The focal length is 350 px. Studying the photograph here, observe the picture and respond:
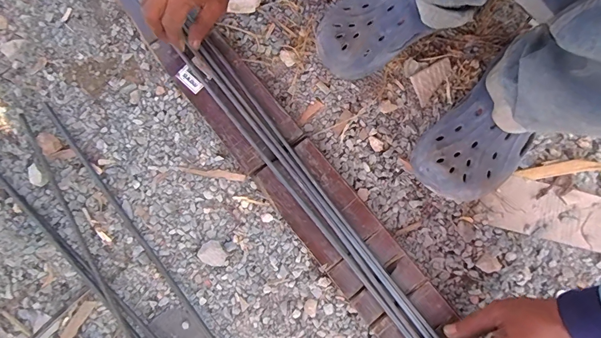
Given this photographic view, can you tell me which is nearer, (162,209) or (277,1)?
(162,209)

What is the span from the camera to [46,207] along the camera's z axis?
468mm

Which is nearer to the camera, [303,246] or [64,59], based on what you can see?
[303,246]

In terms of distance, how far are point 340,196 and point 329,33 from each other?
0.211 meters

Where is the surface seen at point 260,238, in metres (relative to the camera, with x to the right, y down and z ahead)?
(-0.053, 0.092, 0.456)

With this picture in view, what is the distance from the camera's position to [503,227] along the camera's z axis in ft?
1.470

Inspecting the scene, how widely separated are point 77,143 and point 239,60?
0.253 metres

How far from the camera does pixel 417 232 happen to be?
45.5 cm

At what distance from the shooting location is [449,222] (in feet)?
1.483

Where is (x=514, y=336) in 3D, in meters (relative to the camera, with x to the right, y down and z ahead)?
(0.207, 0.163, 0.339)

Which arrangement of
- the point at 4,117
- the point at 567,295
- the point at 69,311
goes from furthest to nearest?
the point at 4,117 > the point at 69,311 > the point at 567,295

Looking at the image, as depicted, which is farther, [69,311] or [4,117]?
[4,117]

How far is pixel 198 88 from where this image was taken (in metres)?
0.472

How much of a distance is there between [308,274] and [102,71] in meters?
0.408

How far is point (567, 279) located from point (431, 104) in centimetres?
28.1

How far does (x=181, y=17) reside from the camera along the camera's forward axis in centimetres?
41.2

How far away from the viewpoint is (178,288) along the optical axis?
448mm

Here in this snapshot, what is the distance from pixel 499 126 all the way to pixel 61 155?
564 millimetres

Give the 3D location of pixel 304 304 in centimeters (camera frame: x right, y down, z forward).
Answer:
(0.5, 17.2, 44.4)

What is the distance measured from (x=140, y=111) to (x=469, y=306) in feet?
1.659

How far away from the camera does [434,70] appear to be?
47.4 cm

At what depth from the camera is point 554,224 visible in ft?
1.464

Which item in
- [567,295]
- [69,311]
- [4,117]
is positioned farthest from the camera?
[4,117]
